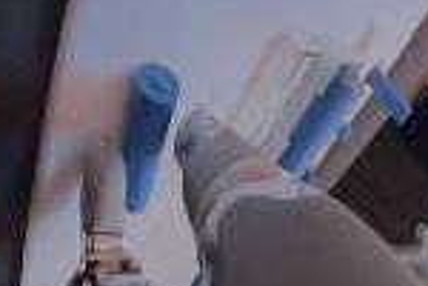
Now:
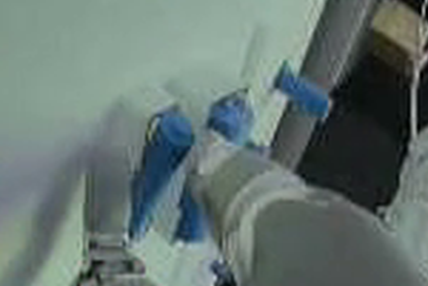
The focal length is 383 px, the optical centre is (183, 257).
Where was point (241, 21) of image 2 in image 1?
[362, 11]
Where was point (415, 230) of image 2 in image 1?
out of view
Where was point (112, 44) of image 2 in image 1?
out of view
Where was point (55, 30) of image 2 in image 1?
out of view
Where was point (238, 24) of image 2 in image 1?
[359, 13]
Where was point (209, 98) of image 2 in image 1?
[336, 58]
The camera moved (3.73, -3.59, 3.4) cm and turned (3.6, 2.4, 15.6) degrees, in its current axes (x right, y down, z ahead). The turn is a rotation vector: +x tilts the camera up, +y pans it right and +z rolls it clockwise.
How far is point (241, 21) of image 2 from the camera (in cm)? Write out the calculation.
Match in image 1: (362, 11)
Lens distortion: too large to triangulate
Estimated depth: about 18.2 cm
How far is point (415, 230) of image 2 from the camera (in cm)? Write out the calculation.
Match in image 1: out of view, so can't triangulate
Estimated depth: about 31.4 cm
